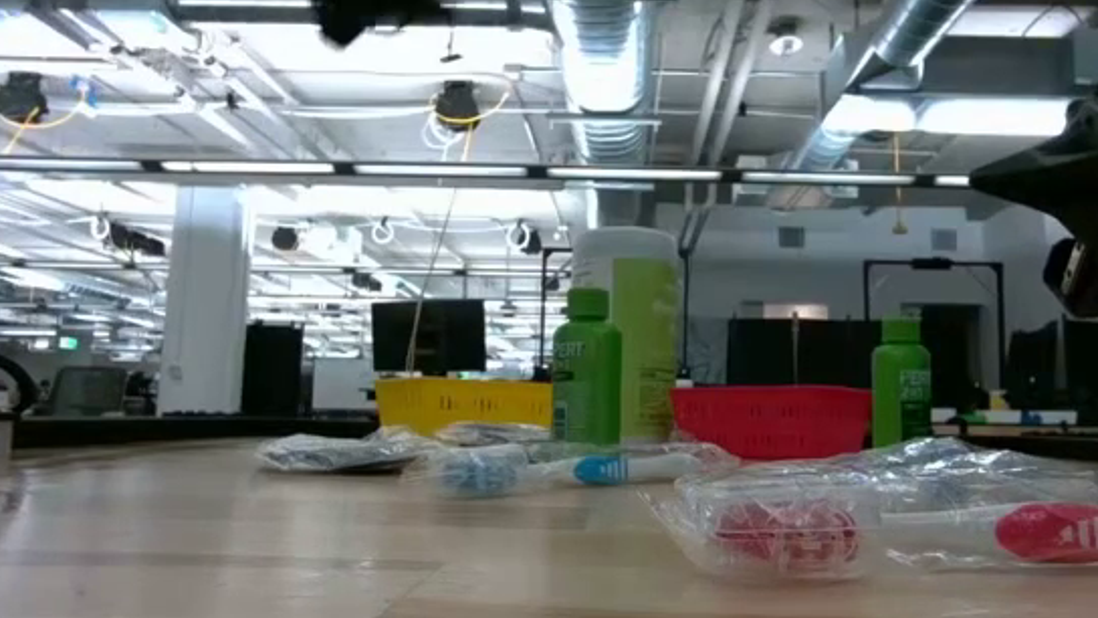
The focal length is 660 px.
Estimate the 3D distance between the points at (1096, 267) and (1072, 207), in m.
0.069
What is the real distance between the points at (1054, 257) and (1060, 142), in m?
0.097
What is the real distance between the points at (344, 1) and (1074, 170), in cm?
43.7
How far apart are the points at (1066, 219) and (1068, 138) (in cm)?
4.9
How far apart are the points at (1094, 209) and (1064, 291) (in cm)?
8.1
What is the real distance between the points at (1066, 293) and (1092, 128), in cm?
11.2
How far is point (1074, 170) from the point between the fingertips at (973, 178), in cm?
5.2
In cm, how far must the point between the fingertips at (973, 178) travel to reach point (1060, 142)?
5.2
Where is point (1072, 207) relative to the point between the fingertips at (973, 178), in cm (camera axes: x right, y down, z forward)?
4.8, 2.2, -1.9
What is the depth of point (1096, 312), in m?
0.424
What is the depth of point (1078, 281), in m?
0.441
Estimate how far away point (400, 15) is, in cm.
38.8
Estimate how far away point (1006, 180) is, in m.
0.398
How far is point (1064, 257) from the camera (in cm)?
46.2
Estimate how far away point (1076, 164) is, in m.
0.377
